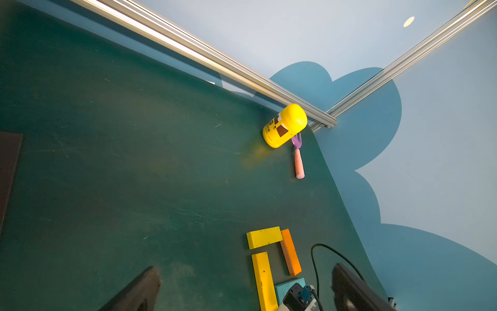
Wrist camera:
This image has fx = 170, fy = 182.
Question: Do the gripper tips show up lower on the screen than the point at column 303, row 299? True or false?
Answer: false

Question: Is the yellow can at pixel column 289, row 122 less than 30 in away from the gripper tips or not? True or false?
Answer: true

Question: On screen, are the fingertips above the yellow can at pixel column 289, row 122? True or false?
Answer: false

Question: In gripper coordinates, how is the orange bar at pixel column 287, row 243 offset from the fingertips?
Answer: right: 3.5 in / down: 8.6 in / forward: 7.9 in

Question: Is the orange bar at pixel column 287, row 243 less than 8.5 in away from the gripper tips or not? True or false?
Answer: false

